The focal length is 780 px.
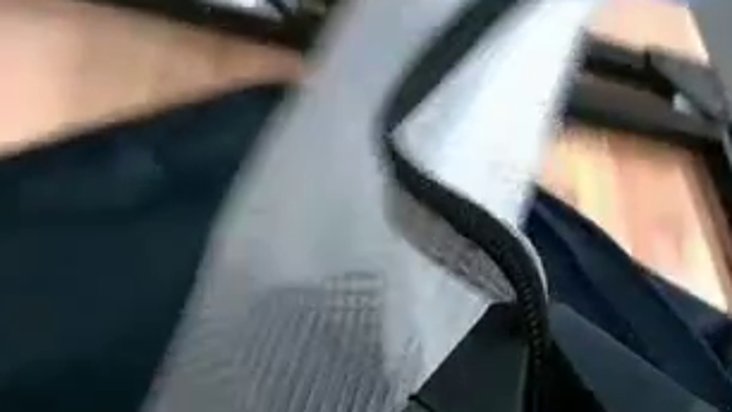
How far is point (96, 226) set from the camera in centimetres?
33.4

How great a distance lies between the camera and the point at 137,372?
0.299 metres

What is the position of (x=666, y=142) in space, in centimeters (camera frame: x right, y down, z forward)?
(19.5, -4.1, 48.5)

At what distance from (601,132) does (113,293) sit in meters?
0.304

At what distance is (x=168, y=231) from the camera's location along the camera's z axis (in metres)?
0.342

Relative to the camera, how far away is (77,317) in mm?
307

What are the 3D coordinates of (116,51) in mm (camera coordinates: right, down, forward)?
(-123, -77, 411)

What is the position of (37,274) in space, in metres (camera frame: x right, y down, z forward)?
(-0.123, 0.026, 0.315)

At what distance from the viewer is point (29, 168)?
33.9cm

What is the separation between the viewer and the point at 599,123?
472mm

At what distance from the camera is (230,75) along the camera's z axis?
0.423 metres

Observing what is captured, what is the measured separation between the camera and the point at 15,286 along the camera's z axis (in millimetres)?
310

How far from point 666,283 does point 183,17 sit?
294 millimetres

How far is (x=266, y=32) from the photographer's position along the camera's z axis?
0.438 meters
